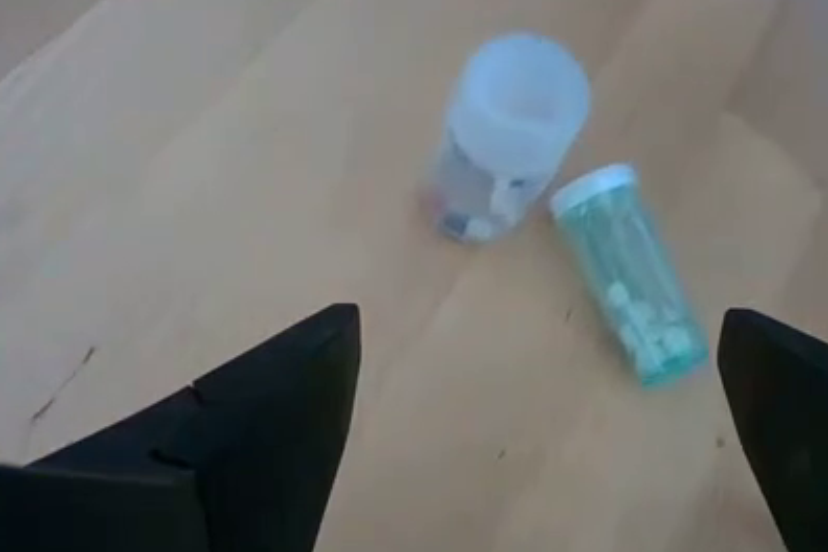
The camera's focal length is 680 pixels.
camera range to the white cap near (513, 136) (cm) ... 16
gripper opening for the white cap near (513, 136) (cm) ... 3
